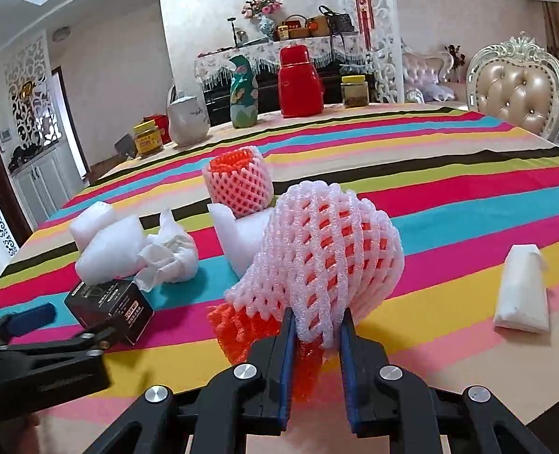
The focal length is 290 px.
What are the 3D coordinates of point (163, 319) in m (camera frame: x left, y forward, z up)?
(0.102, 0.226, -0.077)

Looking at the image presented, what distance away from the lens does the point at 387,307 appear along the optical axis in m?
0.19

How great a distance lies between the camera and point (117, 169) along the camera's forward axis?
81.2 cm

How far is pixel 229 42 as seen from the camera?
7.673ft

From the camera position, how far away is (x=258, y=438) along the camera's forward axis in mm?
127

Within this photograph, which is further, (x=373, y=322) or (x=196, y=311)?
(x=196, y=311)

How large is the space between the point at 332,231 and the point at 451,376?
116 mm

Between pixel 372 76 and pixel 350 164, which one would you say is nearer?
pixel 350 164

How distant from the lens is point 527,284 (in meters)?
0.14

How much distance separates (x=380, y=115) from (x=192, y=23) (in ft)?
8.26

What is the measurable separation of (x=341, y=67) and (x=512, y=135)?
7.511 ft

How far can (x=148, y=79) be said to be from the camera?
3.05 metres

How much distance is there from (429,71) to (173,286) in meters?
3.52

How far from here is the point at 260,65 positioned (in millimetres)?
2275

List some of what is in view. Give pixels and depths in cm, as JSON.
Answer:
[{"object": "white packet", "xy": [524, 289], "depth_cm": 13.8}, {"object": "red flask", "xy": [300, 82], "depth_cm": 80.4}]

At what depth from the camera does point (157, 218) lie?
1.344 ft

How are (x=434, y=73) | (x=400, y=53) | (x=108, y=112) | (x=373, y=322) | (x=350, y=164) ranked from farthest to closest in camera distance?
(x=108, y=112) > (x=434, y=73) > (x=400, y=53) > (x=350, y=164) > (x=373, y=322)

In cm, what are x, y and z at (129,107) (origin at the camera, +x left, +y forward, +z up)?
(202.6, 320.6, 158.4)
